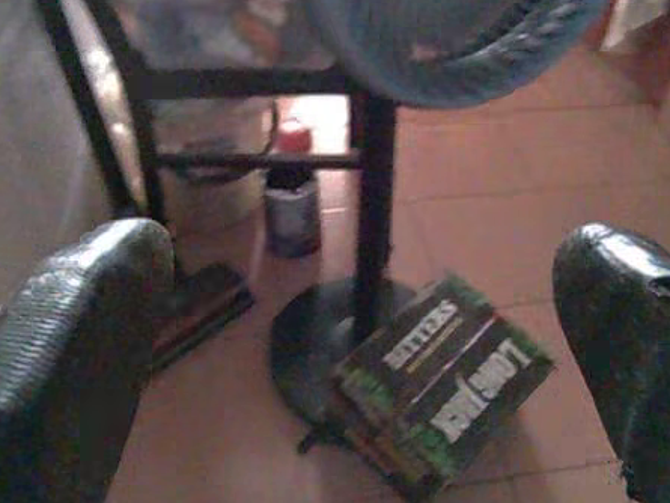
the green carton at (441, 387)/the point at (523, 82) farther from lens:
The green carton at (441, 387)
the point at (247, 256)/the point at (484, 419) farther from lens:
The point at (247, 256)
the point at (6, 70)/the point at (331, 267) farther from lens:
The point at (331, 267)
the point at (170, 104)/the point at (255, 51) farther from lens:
The point at (170, 104)
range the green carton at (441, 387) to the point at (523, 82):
41.8 cm
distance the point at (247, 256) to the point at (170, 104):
31.5 cm
